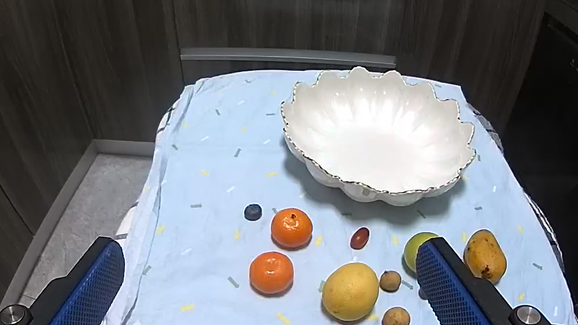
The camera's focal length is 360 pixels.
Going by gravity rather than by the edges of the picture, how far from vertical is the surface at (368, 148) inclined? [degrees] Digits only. 88
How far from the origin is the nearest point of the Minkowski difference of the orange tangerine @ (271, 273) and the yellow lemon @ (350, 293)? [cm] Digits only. 3.7
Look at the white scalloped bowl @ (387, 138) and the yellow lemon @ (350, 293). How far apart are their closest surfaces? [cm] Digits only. 8.7
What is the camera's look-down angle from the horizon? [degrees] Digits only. 43
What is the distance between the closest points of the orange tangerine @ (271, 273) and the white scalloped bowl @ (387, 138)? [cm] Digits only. 9.8
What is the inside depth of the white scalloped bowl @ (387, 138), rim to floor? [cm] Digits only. 5.8
